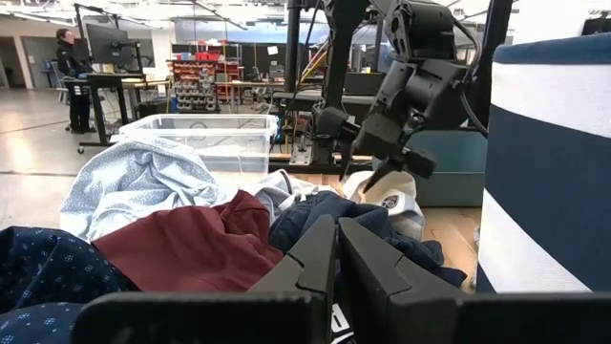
Q1. I need to know if the spot at pixel [516, 177] is closer than 430 mm to the camera. True or false?
A1. true

Q2. How far off is the spot at pixel [233, 311] from whoever took this picture?
A2. approximately 36 mm

Q3. Is the spot at pixel [463, 95] at less than 200 mm from the camera? True or false?
A3. false

Q4. Is the spot at pixel [514, 240] nearer the camera than the spot at pixel [303, 257], or is it the reverse?
A4. the spot at pixel [303, 257]

Q5. Is the spot at pixel [516, 145] further back in the scene than the spot at pixel [257, 207]? True or false?
A5. false

